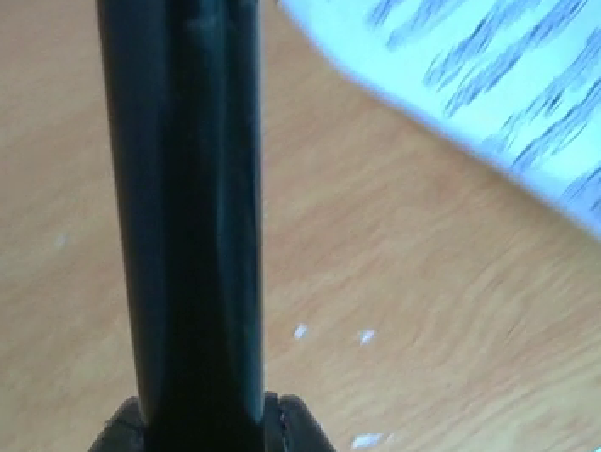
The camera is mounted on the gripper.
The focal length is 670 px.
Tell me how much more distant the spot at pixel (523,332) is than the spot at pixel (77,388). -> Around 0.057 m
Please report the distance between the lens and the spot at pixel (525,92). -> Around 0.366 m
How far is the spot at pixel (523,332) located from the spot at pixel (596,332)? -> Around 0.038 m
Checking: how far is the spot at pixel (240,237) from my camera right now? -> Around 0.062 m
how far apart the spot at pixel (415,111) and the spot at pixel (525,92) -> Around 0.059 m
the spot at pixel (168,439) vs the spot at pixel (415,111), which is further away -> The spot at pixel (415,111)
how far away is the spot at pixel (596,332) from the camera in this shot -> Around 0.349 m
